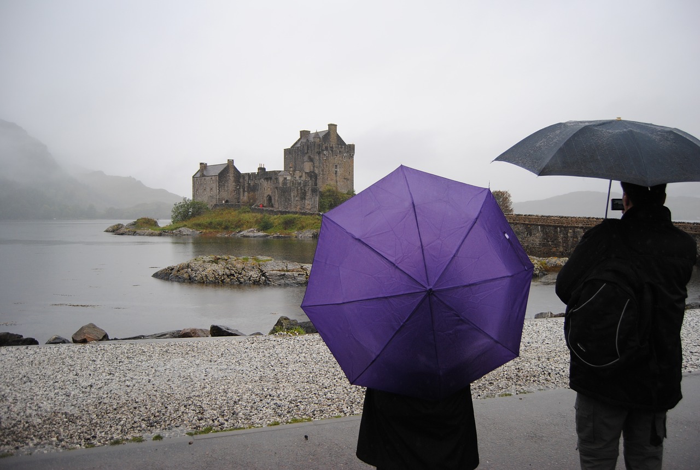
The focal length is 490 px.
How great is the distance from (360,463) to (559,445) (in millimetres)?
1593

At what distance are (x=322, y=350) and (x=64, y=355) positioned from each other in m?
3.52

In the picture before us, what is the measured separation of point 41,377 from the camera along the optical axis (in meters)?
5.62

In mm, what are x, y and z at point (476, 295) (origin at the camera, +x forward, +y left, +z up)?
(2264, -586, -279)

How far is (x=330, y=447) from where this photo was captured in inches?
148

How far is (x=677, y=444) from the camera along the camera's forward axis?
3824mm

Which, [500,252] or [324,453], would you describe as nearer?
[500,252]

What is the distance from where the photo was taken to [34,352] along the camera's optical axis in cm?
682

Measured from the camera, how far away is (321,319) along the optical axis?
255cm

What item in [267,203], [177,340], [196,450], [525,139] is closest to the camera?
[525,139]

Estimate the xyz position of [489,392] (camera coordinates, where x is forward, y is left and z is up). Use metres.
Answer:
(5.22, -1.49, -1.68)

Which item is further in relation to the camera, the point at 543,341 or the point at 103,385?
the point at 543,341

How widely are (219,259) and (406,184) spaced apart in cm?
2183

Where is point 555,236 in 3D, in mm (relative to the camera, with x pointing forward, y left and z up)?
(35062, -14726, -118)

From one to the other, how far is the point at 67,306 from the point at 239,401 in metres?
13.8

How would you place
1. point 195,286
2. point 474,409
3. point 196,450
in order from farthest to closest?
point 195,286, point 474,409, point 196,450

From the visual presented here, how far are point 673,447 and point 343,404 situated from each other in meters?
2.79

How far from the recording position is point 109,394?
16.6 ft

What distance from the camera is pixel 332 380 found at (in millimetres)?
5605

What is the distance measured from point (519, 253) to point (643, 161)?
0.73m

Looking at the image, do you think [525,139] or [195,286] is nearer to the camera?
[525,139]

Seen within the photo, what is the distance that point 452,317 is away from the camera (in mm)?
2191

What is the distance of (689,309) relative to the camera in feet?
38.0
